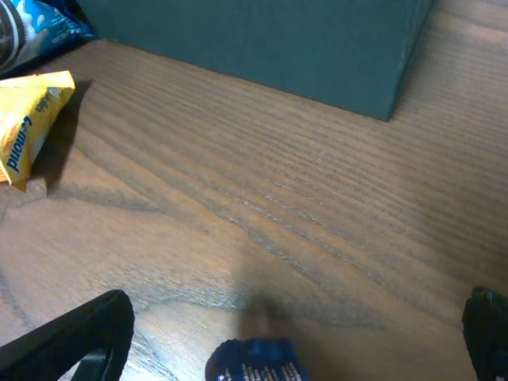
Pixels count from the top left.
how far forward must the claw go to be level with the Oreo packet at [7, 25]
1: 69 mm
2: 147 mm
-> 2: 147 mm
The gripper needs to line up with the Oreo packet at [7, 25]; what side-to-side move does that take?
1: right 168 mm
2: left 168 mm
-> 2: left 168 mm
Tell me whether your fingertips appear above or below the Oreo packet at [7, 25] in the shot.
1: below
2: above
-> 1: below
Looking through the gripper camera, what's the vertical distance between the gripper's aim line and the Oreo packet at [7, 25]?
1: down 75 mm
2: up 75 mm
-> 2: up 75 mm
